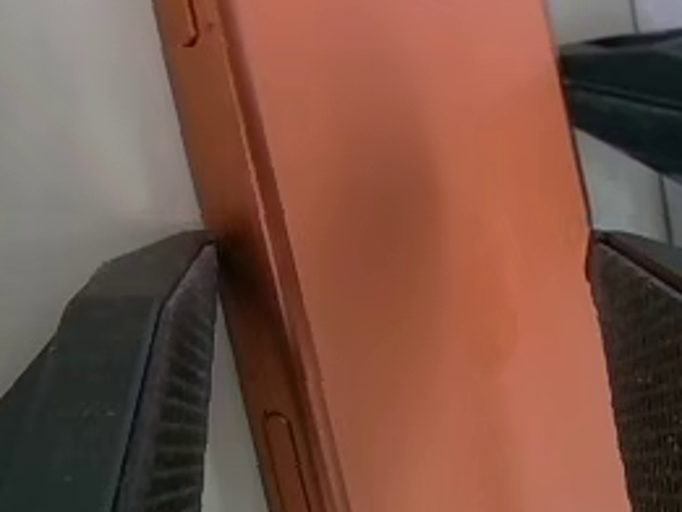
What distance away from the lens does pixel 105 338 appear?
0.082 metres

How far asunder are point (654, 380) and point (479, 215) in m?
0.048

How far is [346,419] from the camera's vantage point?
106 mm

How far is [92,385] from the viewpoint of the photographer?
0.251 feet

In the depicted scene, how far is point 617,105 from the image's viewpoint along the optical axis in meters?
0.162

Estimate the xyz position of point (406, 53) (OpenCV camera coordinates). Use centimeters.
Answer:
(0.8, -2.4, 12.3)

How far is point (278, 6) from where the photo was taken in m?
0.106

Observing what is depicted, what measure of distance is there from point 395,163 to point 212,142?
2.6 cm

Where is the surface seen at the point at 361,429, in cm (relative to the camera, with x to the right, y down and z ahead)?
(0.2, 1.8, 10.9)

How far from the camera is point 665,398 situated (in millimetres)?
87

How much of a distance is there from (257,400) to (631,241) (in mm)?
40

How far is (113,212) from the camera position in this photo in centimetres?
9.4

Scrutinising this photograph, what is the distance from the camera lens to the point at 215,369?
0.346 feet

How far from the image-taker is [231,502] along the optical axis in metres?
0.106

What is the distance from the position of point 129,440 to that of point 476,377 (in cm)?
6.7

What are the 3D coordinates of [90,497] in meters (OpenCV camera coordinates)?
(-0.016, 0.015, 0.066)
